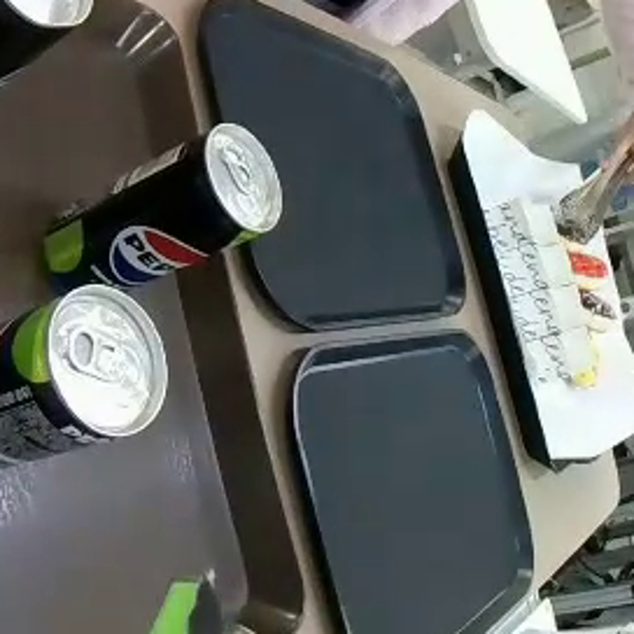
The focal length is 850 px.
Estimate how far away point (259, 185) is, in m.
0.374
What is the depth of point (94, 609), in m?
0.369
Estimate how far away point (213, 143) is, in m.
0.352
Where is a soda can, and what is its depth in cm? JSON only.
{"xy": [206, 196], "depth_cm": 34.3}
